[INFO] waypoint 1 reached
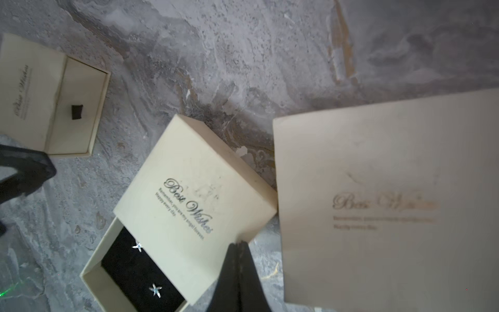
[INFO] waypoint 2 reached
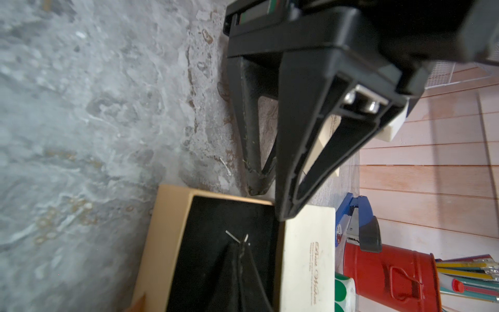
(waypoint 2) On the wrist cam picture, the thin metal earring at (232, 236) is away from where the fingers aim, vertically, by 0.7 centimetres up.
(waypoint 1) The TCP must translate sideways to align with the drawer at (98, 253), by 12.9 centimetres to the left.
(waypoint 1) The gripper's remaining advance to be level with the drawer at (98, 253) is 4.0 centimetres.
